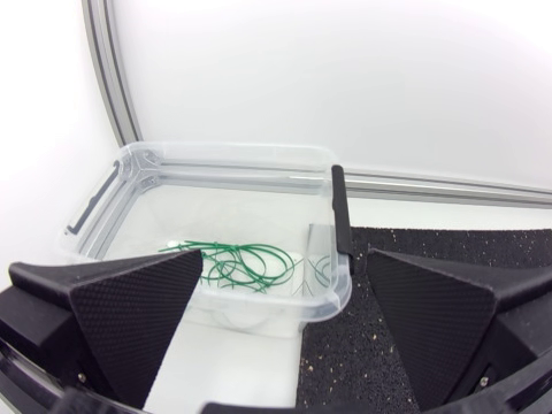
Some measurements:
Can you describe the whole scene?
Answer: A clear plastic bin with dark handles sits on a white surface, with some thin, curly green strands lying inside it. To its right is a black speckled mat, and behind it are white walls with metal framing. Two black, textured gripper fingers reach in from the lower left and lower right.
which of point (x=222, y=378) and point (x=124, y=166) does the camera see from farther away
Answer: Point (x=124, y=166), it's more distant.
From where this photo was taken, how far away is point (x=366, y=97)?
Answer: Around 38.5 centimeters.
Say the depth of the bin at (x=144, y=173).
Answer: It's 33.5 centimeters away.
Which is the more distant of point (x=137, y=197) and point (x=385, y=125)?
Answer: Point (x=385, y=125) is farther.
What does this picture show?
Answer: A gripper's two dark fingers are in front of a clear plastic bin that holds a tangle of thin green strands.
